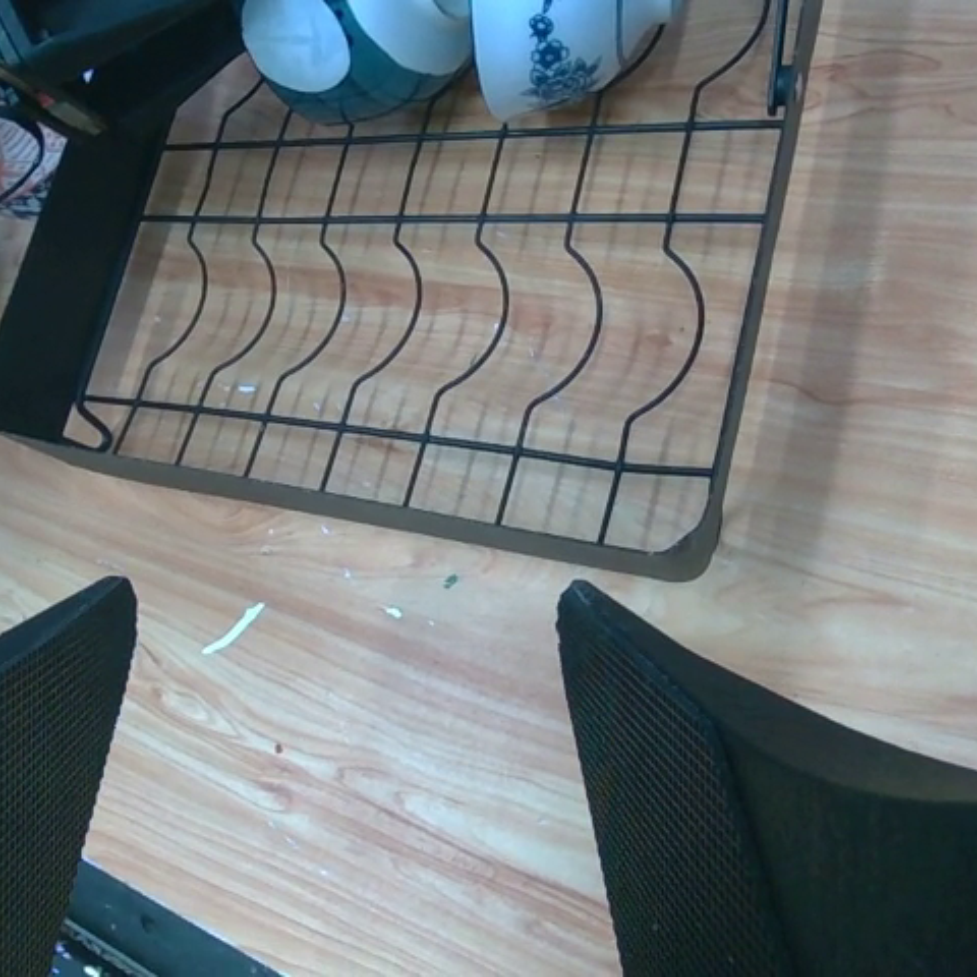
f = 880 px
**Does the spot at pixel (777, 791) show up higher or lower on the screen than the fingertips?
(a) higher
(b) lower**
b

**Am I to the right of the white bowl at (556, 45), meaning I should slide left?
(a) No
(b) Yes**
a

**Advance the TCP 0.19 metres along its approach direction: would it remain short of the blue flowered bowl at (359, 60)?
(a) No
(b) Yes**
b

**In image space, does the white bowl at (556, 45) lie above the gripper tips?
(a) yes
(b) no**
a

